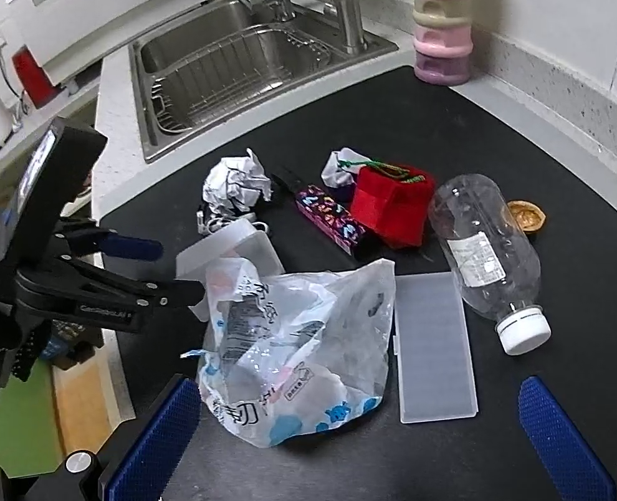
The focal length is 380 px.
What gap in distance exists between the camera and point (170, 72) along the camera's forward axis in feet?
2.285

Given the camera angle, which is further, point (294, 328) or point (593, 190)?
point (593, 190)

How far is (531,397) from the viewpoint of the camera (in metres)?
0.091

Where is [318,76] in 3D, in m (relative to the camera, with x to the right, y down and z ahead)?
(0.008, -0.245, 0.499)

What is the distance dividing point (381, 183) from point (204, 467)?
0.238m

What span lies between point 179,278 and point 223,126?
27.2 cm

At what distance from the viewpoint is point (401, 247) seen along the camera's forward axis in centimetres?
29.5

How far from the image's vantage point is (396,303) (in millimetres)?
267

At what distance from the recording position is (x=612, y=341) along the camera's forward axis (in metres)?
0.207

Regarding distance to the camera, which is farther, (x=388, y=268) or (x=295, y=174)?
(x=295, y=174)

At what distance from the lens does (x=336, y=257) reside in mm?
309

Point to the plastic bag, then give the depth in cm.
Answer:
(305, 349), 21.5 cm

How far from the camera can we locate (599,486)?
51 millimetres

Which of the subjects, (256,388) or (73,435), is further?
(73,435)

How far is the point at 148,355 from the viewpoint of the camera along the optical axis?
0.973 ft

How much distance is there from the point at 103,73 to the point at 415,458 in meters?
1.070

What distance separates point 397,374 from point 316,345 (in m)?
0.067

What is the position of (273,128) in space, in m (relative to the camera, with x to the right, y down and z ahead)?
(-0.045, -0.147, 0.444)
